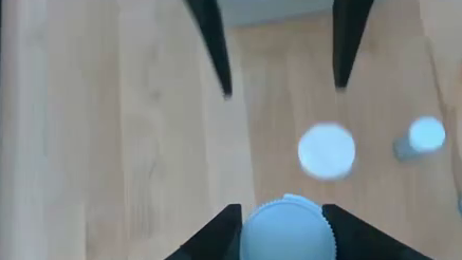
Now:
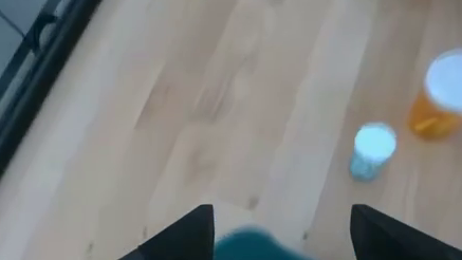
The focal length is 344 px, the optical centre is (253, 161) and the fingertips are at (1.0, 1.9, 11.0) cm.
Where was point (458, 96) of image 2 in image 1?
[330, 165]
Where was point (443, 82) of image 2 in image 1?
[314, 158]
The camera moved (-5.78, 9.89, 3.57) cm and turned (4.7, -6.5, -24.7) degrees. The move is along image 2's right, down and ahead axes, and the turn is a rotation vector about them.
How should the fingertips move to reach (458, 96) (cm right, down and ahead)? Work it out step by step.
Same point in image 1: (330, 165)
Lens distortion: small
With the camera's turn undone = (330, 165) rotated by (-4.7, 6.5, 24.7) degrees = (357, 235)
Parallax in y = 235 - 96 = 139 px
Pixels from centre = 235 - 161 = 74 px
Depth = (focal length * move down - pixels from centre * move ahead) / parallax = (344 * 9.89 - 74 * 3.57) / 139 = (3402.16 - 264.18) / 139 = 3137.98 / 139 = 22.6 cm
Right of the camera = (x - centre x) * depth / focal length = (458 - 253) * 22.6 / 344 = 13.5 cm
Down from the camera = (y - centre y) * depth / focal length = (96 - 161) * 22.6 / 344 = -4.3 cm
Offset = (right, down, depth) - fingertips = (13.5, -4.3, 22.6) - (1.0, 1.9, 11.0) = (12.5, -6.2, 11.6) cm
Between the fingers? no
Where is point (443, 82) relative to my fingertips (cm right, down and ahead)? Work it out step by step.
Same point in image 1: (314, 158)
Lens distortion: small
With the camera's turn undone = (314, 158) rotated by (-4.7, 6.5, 24.7) degrees = (344, 221)
Parallax in y = 221 - 82 = 139 px
Pixels from centre = 221 - 161 = 60 px
Depth = (focal length * move down - pixels from centre * move ahead) / parallax = (344 * 9.89 - 60 * 3.57) / 139 = (3402.16 - 214.2) / 139 = 3187.96 / 139 = 22.9 cm
Right of the camera ≈ 12.8 cm
Down from the camera ≈ -5.3 cm
Offset = (right, down, depth) - fingertips = (12.8, -5.3, 22.9) - (1.0, 1.9, 11.0) = (11.8, -7.2, 11.9) cm
Between the fingers? no
